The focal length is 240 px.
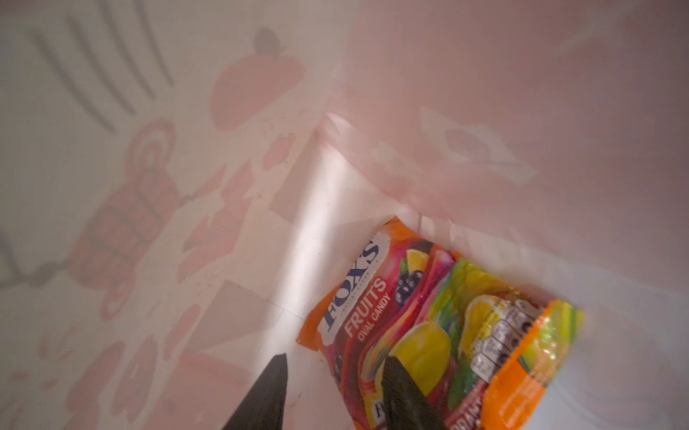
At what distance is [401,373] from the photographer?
0.265 feet
